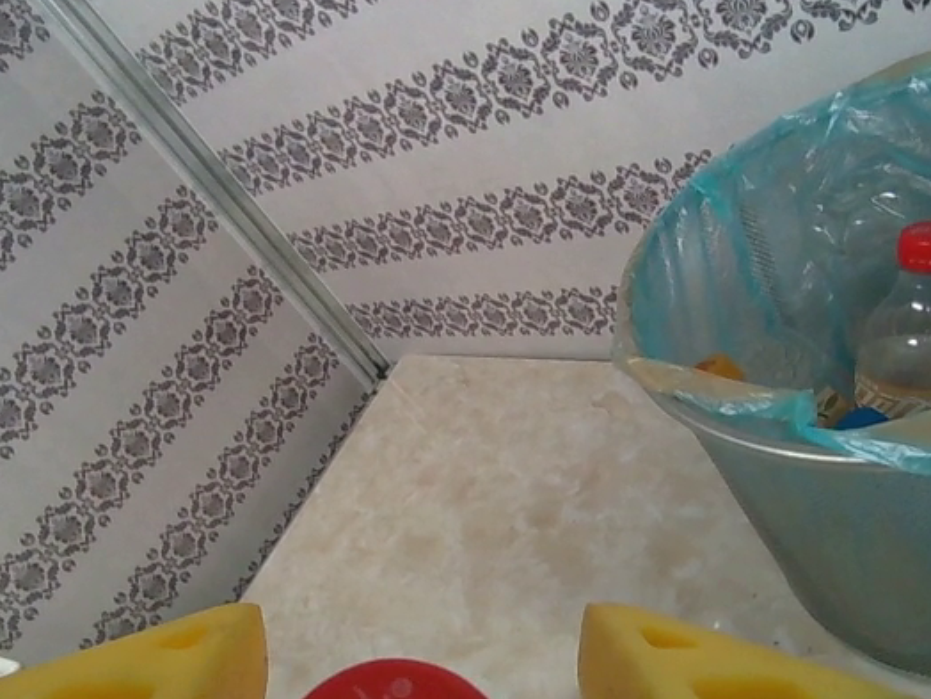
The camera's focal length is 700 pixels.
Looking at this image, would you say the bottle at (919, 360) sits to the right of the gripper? Yes
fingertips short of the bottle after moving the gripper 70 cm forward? No
